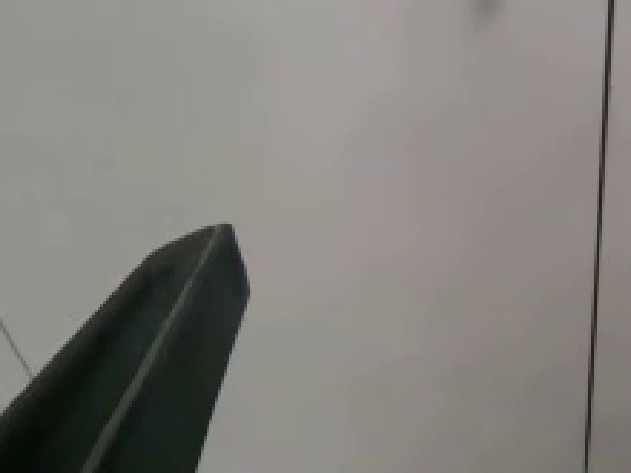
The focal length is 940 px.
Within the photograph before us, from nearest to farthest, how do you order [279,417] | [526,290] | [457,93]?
[457,93] → [526,290] → [279,417]

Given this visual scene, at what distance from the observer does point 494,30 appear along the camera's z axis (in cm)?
44.8

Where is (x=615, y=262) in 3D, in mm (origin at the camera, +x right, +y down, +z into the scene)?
(174, 15, 525)

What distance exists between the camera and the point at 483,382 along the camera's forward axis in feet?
2.013

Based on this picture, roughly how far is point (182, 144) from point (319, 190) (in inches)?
2.99

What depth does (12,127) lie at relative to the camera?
0.547 metres

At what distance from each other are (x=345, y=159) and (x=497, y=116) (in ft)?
0.286

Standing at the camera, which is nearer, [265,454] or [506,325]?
[506,325]

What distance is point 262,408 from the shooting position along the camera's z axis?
0.671m

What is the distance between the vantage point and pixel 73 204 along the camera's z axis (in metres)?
0.575

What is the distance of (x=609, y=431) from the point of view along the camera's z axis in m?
0.626

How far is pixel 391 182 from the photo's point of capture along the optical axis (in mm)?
520

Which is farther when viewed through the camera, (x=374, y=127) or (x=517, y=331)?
(x=517, y=331)

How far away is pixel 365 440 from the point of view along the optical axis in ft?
2.217

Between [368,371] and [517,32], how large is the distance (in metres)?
0.267

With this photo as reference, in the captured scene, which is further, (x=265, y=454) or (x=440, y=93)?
(x=265, y=454)

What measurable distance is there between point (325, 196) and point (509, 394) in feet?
0.643

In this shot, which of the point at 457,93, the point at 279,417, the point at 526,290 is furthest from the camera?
the point at 279,417

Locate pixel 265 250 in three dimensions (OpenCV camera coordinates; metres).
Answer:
(-0.026, 0.009, 0.571)

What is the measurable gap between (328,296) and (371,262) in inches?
1.66

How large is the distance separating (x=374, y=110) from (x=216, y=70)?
8.0cm

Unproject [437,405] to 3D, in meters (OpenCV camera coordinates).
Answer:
(0.084, 0.117, 0.637)

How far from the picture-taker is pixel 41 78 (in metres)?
0.522
